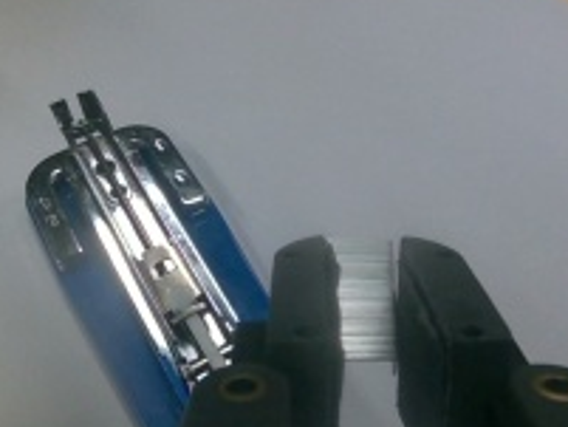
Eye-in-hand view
Prompt: Now find how far the open stapler located at (134, 253) is from the point at (433, 205).
Response: Approximately 0.110 m

Prompt: Now find how far the point at (139, 9) is from the point at (413, 202).
Response: Approximately 0.168 m

Prompt: Now find how far the point at (193, 292) is from the point at (459, 303).
Response: Approximately 0.101 m

